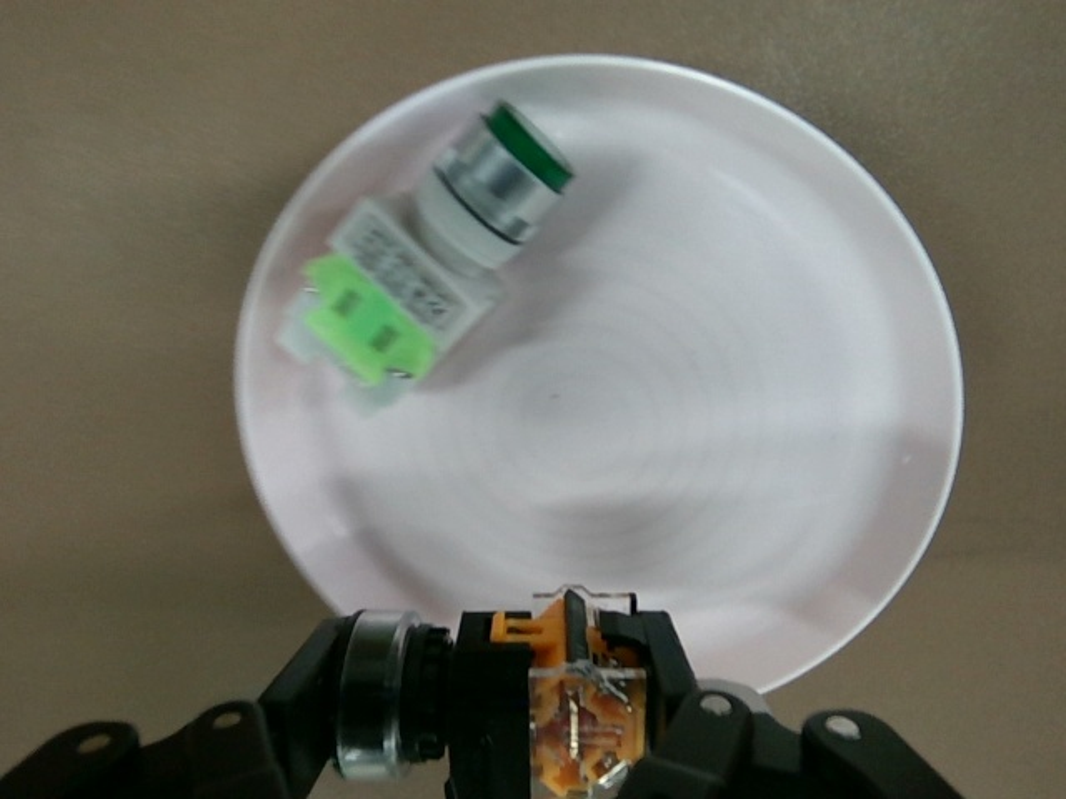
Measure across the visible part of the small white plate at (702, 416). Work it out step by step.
Actual size ≈ 17.5 cm
Edges: (248, 290), (960, 422)
Apparent size = √((960 − 248)² + (422 − 290)²) = 724 px
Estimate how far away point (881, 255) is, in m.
0.145
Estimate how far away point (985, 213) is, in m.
0.149
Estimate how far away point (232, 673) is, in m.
0.245
